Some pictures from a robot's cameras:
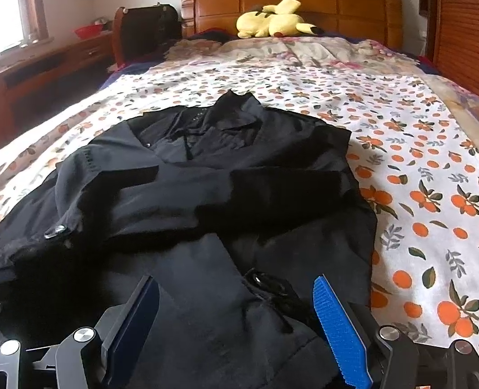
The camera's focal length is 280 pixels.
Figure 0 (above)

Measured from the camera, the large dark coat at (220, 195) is 253 millimeters away.
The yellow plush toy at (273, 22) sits 1369 millimeters from the camera.
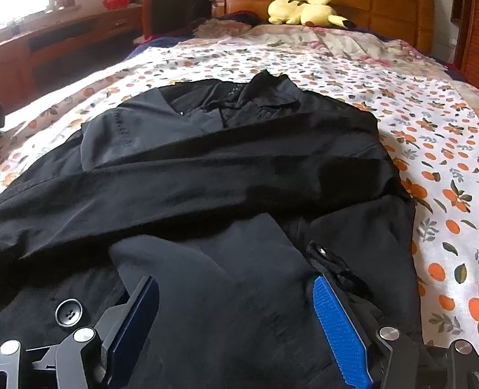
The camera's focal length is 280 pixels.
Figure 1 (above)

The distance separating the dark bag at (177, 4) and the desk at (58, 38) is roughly 663 millimeters.
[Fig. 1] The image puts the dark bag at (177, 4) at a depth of 1211 millimeters.
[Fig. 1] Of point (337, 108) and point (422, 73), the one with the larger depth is point (422, 73).
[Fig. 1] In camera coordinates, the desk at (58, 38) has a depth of 1044 millimeters.
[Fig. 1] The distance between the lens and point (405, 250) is 199 millimeters.
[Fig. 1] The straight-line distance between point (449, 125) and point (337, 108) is 281 millimeters.
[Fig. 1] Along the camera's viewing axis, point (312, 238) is 208 millimeters out.
